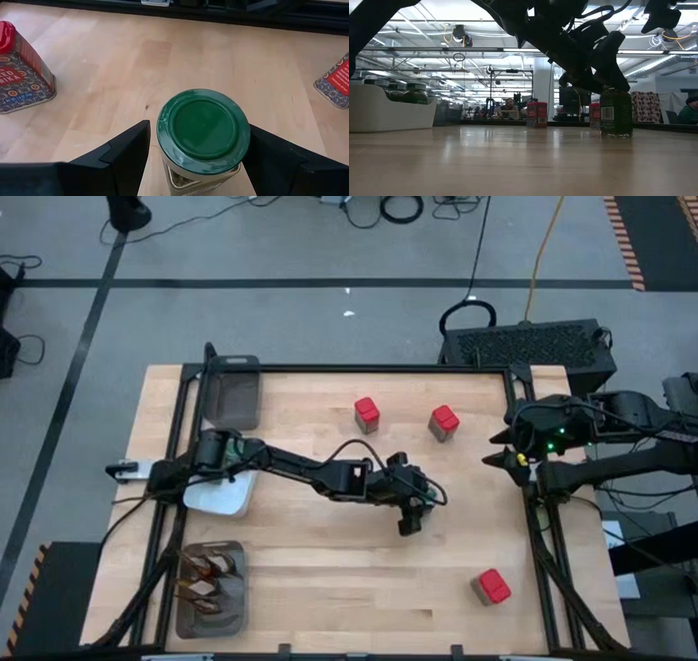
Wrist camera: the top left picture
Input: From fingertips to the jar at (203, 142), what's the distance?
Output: 1.3 in away.
